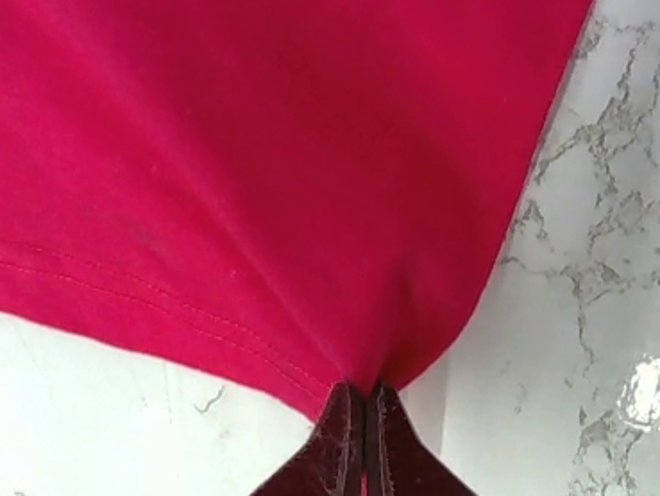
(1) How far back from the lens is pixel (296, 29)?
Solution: approximately 5.7 inches
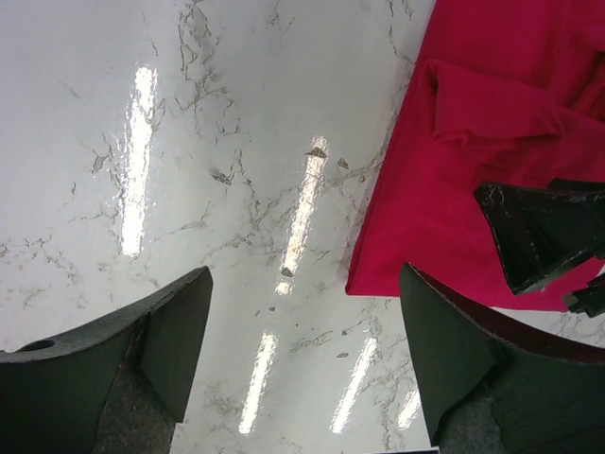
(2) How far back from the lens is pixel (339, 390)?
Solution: approximately 13.7 inches
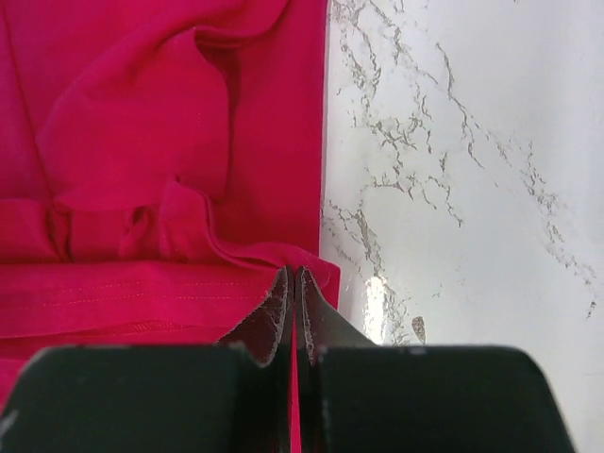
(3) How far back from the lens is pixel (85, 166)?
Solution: approximately 7.6 inches
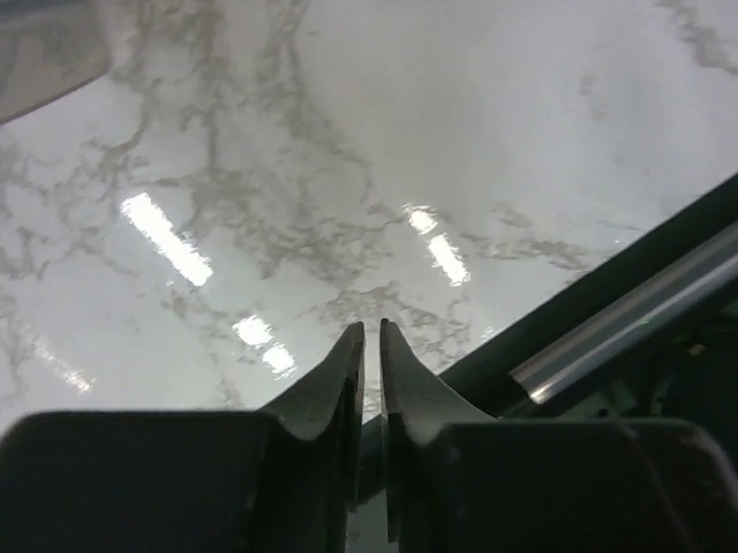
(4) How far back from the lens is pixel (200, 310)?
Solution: approximately 6.7 inches
